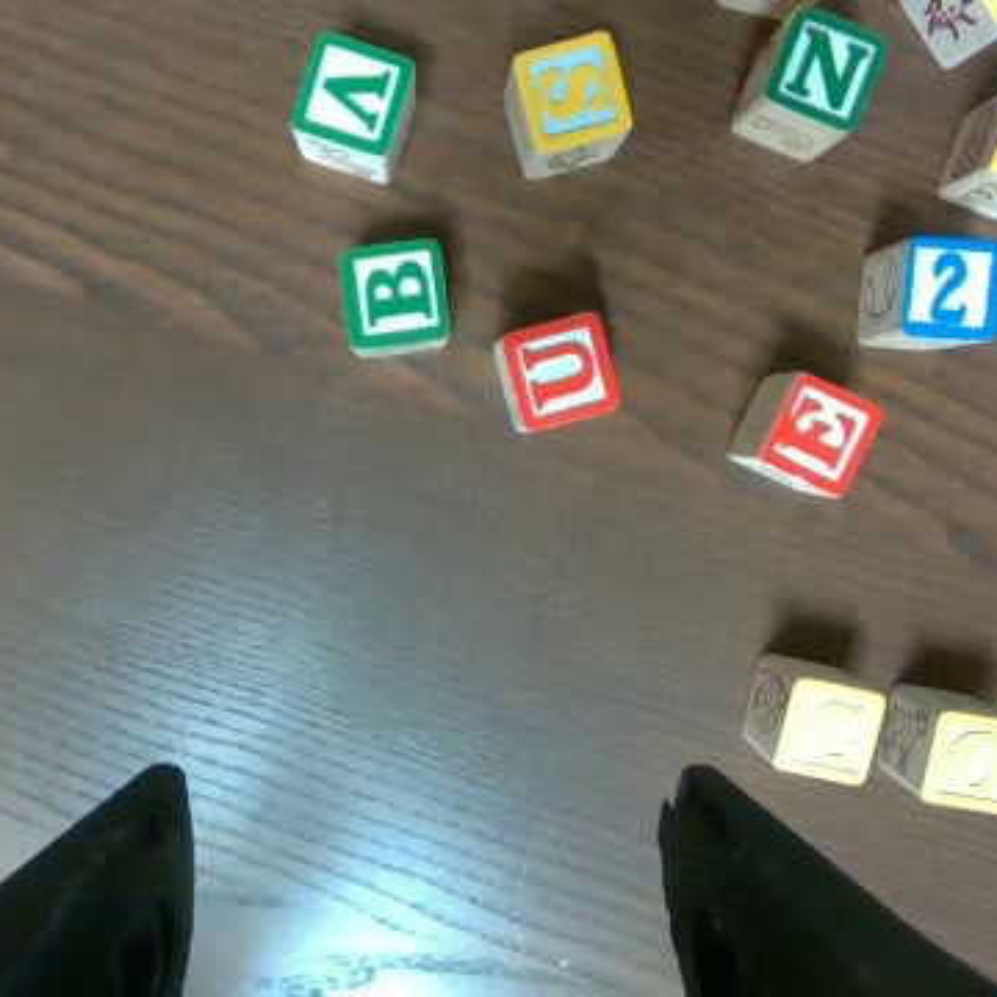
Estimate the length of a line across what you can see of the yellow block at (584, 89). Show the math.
Physical size: about 2.9 cm
Opposite edges: (524, 106), (620, 80)
Size in the image = sqrt((620 - 524)^2 + (106 - 80)^2) = 99 px
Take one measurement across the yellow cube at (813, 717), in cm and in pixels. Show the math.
Physical size: about 3.4 cm
Opposite edges: (800, 772), (826, 668)
Size in the image = sqrt((826 - 800)^2 + (772 - 668)^2) = 107 px
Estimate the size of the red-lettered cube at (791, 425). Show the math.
Physical size: about 3.7 cm
Opposite edges: (750, 405), (861, 461)
Size in the image = sqrt((861 - 750)^2 + (461 - 405)^2) = 124 px
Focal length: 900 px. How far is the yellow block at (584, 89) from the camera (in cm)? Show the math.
Depth = focal length * physical size / size in the image = 900 * 2.9 / 99 = 26.4 cm
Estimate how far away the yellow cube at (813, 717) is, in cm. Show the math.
Depth = focal length * physical size / size in the image = 900 * 3.4 / 107 = 28.6 cm
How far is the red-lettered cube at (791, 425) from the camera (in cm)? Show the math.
Depth = focal length * physical size / size in the image = 900 * 3.7 / 124 = 26.9 cm
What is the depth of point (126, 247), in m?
0.296
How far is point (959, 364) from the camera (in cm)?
29.9
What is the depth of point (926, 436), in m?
0.301
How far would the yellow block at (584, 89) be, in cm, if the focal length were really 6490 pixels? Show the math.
Depth = focal length * physical size / size in the image = 6490 * 2.9 / 99 = 190.1 cm
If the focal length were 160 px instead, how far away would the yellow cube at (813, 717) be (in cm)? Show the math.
Depth = focal length * physical size / size in the image = 160 * 3.4 / 107 = 5.1 cm
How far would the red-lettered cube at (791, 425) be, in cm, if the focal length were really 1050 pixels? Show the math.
Depth = focal length * physical size / size in the image = 1050 * 3.7 / 124 = 31.3 cm
